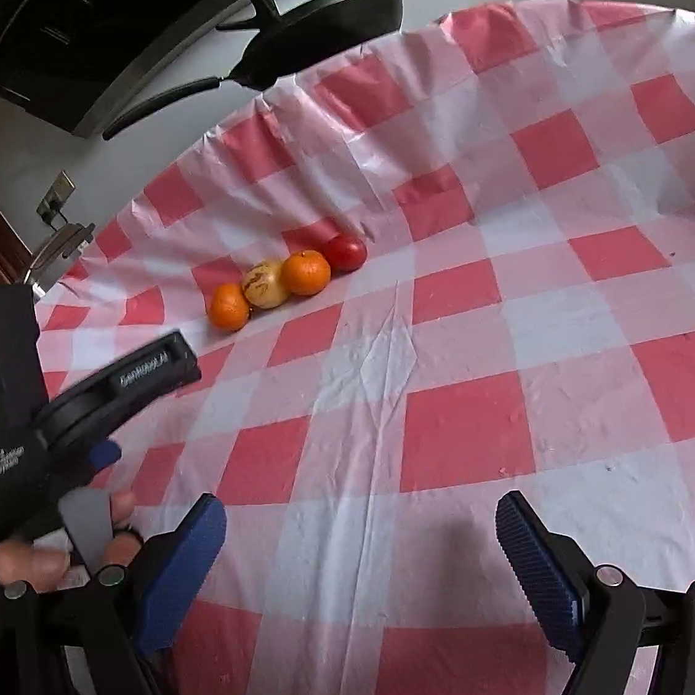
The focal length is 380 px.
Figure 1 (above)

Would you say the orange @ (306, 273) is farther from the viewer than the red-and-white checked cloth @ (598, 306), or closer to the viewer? farther
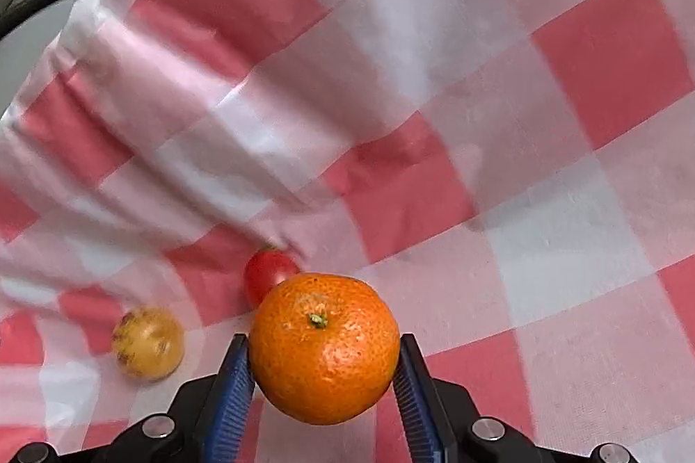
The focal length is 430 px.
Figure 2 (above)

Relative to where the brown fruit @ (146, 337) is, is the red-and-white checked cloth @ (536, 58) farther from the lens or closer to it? closer
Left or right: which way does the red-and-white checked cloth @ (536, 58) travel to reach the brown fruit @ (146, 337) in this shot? left
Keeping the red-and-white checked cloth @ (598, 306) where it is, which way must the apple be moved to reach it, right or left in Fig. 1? right
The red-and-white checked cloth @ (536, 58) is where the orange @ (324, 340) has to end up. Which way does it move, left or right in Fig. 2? right
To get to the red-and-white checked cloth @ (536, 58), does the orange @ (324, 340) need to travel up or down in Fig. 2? up
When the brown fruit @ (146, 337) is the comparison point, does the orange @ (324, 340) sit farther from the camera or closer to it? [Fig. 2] closer
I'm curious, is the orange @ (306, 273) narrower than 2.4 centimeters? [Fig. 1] no
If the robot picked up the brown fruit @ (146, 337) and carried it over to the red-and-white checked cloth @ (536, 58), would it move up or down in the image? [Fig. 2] up
